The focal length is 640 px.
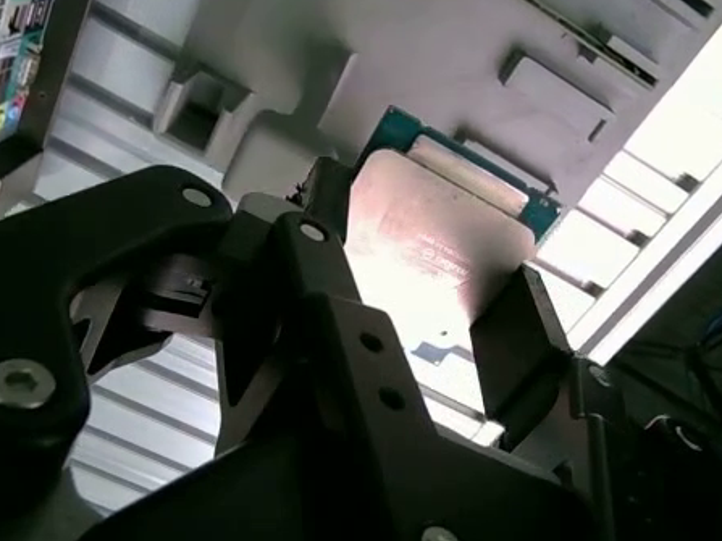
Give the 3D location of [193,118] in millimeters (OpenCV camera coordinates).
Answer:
(-82, -74, 315)

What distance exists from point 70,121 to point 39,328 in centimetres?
31.1

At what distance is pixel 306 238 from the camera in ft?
0.37

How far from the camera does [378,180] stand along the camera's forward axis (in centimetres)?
14.1

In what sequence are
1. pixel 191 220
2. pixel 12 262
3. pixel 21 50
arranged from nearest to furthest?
pixel 12 262
pixel 191 220
pixel 21 50

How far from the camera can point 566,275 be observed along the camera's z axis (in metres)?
0.37

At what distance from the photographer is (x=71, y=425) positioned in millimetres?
65

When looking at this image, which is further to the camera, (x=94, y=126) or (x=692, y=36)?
(x=94, y=126)

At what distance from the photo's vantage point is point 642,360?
131.7 centimetres

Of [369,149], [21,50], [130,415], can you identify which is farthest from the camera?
[130,415]

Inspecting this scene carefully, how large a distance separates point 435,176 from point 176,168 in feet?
0.18

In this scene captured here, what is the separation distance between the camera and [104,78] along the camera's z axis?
333 mm

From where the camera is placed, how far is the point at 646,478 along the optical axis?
0.09 m

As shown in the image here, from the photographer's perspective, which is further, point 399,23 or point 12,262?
point 399,23

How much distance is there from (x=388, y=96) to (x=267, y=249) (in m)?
0.23

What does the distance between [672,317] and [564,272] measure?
1089 mm

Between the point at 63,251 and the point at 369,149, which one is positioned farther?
the point at 369,149

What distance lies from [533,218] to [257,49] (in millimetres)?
216

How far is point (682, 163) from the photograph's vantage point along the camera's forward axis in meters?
0.34

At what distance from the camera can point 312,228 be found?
0.387 feet

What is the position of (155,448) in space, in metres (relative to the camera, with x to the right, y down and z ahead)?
(-0.148, 0.128, 0.463)

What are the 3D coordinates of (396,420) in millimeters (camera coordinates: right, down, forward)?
(4, 18, 77)
